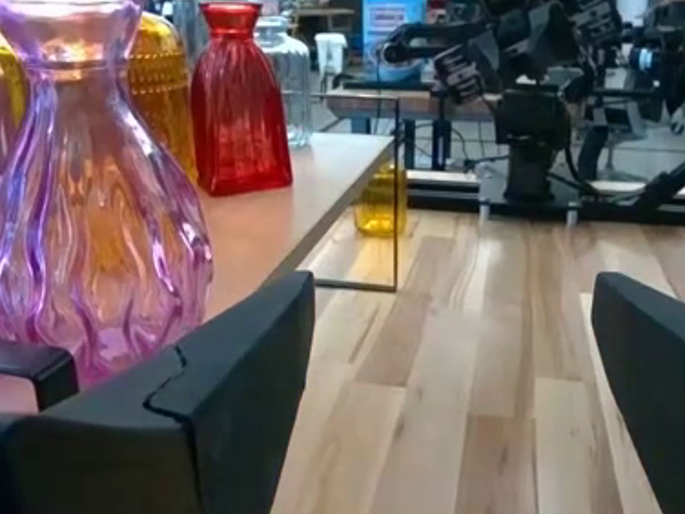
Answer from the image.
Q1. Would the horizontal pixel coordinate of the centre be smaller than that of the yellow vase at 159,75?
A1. No

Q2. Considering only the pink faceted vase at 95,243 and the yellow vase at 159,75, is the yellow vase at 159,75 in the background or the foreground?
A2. The background

